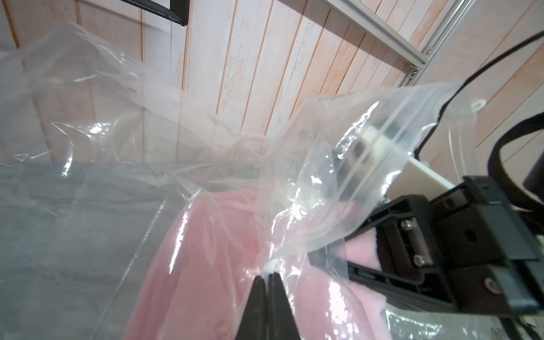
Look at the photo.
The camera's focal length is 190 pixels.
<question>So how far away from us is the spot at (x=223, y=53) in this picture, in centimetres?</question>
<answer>36.3 cm</answer>
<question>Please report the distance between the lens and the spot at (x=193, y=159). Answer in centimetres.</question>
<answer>44.2 cm</answer>
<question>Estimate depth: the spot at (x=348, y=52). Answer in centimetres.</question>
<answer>49.6 cm</answer>
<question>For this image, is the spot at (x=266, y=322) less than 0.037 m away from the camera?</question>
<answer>no</answer>
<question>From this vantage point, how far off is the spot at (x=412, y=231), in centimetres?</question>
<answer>11.6 cm</answer>
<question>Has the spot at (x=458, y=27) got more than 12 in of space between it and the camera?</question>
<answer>yes</answer>
